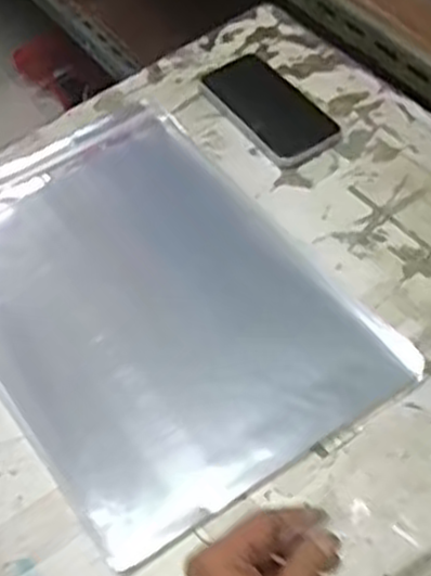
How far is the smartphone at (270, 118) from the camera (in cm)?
87.5
